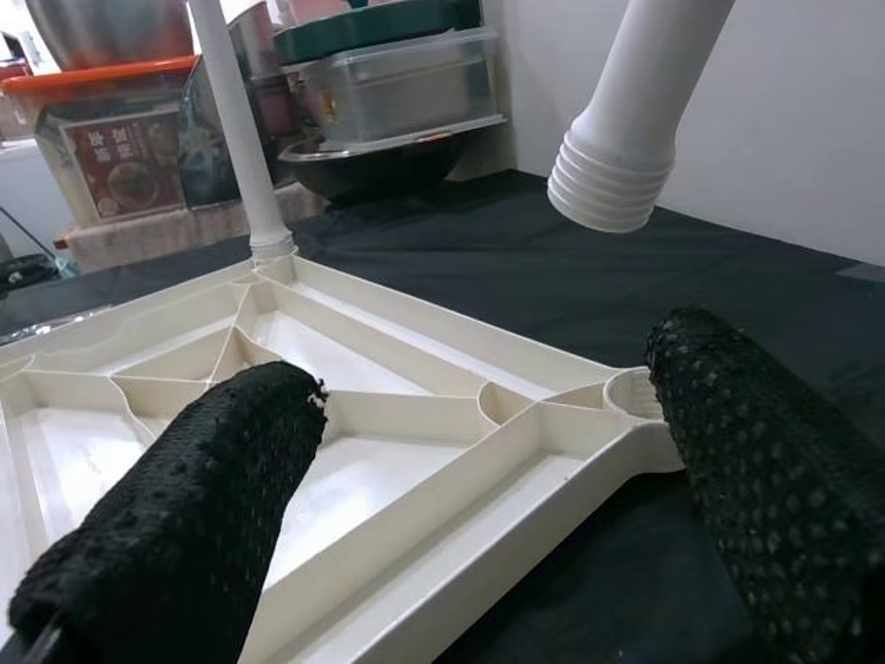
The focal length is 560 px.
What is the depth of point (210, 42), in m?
0.56
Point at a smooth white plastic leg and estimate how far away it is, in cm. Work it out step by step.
Pixel: (616, 158)
Edges: (596, 89), (680, 120)
Span in pixels = sqrt((680 - 596)^2 + (120 - 89)^2) = 90 px
Real span: about 4.0 cm
Distance from the camera = focal length * real span / span in pixels = 560 * 4.0 / 90 = 24.9 cm
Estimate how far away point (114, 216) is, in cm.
113.6
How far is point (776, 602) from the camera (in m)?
0.07
